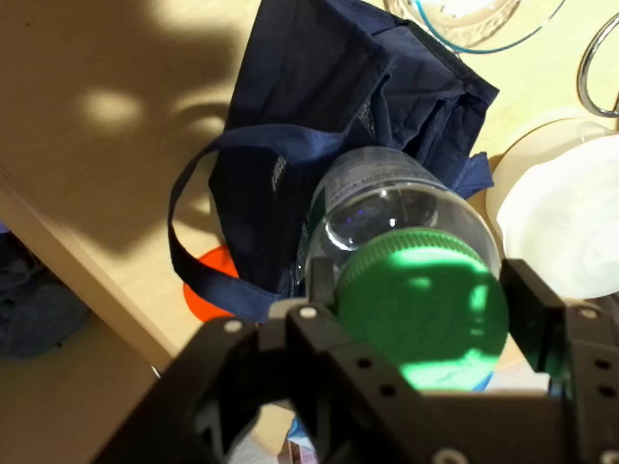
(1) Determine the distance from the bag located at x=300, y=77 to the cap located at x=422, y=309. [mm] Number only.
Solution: 269
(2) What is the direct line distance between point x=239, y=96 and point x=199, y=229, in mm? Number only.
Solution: 185
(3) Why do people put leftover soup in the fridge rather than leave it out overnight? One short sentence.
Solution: The cold slows the growth of bacteria that would spoil it.
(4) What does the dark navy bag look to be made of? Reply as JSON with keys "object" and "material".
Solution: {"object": "navy bag", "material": "fabric"}
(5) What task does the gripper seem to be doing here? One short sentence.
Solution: It seems to be gripping a clear container with a green lid, over or next to a navy bag.
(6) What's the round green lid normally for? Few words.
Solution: closing a container
